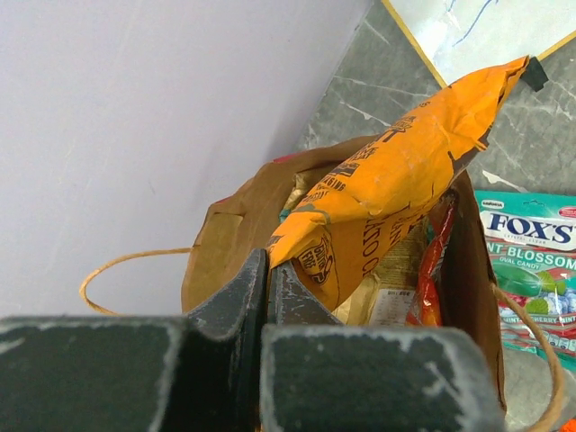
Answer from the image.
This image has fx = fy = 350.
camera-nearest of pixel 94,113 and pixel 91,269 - pixel 94,113
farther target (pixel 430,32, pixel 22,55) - pixel 430,32
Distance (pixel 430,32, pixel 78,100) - 38.7 centimeters
